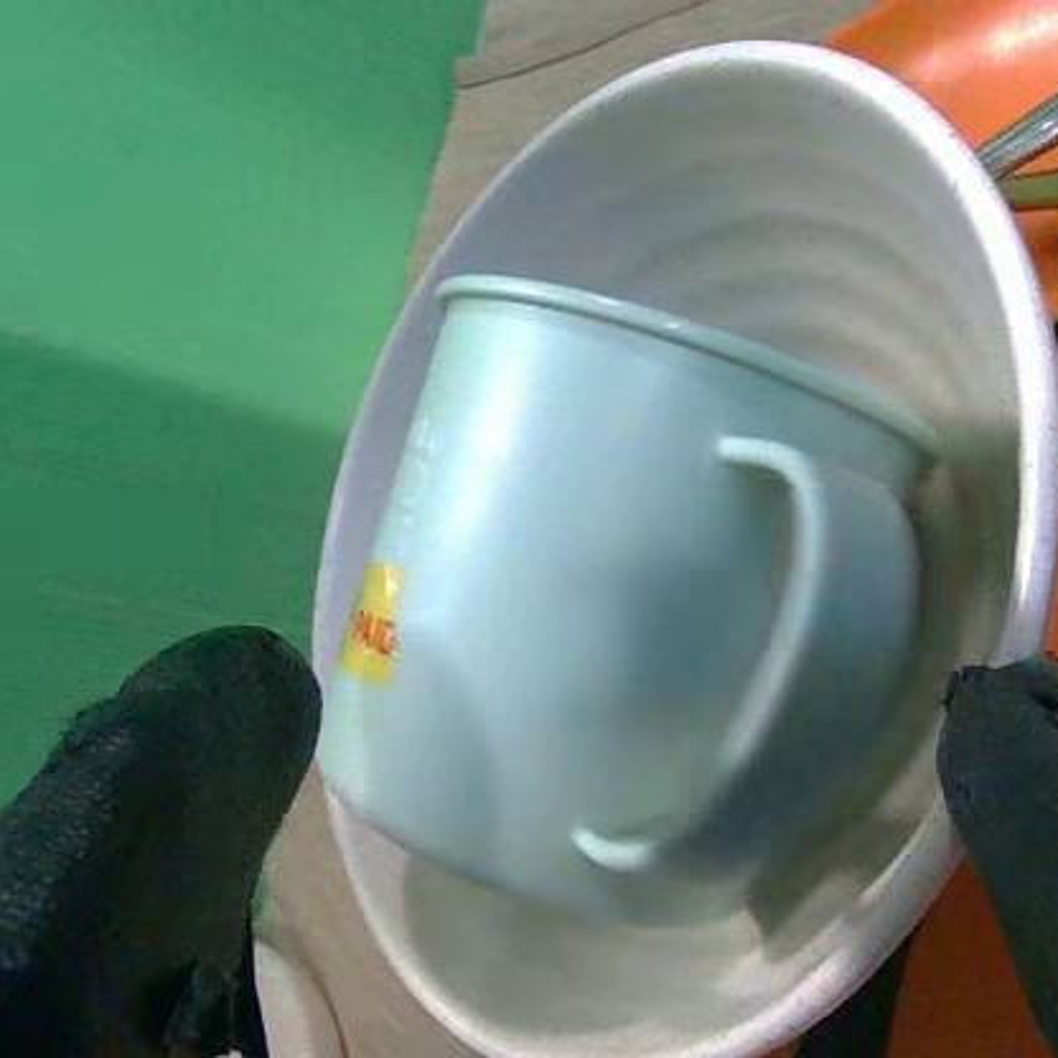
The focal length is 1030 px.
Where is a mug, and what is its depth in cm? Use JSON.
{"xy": [637, 621], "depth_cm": 12.6}
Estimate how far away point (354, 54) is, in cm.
33.7
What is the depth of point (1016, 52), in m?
0.171
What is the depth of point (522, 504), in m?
0.130
